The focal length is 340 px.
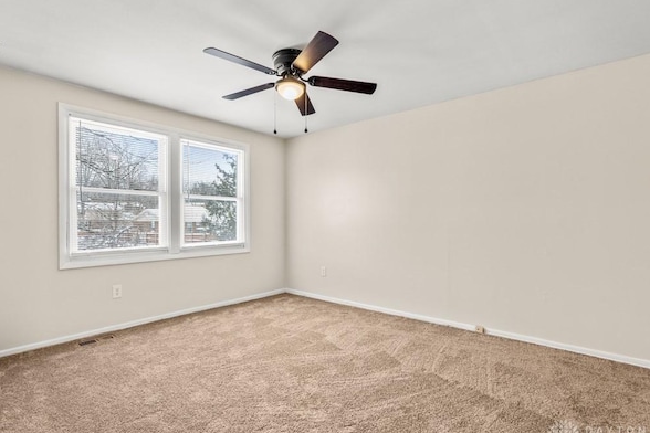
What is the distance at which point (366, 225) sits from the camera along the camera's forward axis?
432cm

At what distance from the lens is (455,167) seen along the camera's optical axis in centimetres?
360

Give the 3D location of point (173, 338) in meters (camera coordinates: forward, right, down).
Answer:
(3.20, -1.44, 1.15)

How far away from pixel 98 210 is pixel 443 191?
354cm

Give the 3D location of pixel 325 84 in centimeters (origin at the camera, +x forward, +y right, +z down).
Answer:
(250, 0, -98)

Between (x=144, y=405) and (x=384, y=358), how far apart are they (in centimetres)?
174

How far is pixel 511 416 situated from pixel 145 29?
328 cm

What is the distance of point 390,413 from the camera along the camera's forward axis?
6.59ft

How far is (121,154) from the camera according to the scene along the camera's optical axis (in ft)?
11.5

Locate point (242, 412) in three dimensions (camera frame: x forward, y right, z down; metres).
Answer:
(2.00, -0.49, 1.15)

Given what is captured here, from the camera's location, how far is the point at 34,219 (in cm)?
289

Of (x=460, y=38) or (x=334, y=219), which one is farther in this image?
(x=334, y=219)

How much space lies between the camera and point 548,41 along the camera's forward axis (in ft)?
8.01

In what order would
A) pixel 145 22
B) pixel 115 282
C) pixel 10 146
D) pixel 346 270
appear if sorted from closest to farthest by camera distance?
pixel 145 22
pixel 10 146
pixel 115 282
pixel 346 270

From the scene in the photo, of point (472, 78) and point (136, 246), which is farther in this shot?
point (136, 246)

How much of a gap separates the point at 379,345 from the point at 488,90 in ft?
8.63

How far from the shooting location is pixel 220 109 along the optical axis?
3.83m

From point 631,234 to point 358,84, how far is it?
94.9 inches

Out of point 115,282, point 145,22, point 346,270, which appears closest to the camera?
point 145,22

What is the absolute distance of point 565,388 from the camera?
7.60ft

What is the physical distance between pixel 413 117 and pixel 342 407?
3.05 m

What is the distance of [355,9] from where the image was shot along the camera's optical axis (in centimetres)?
203
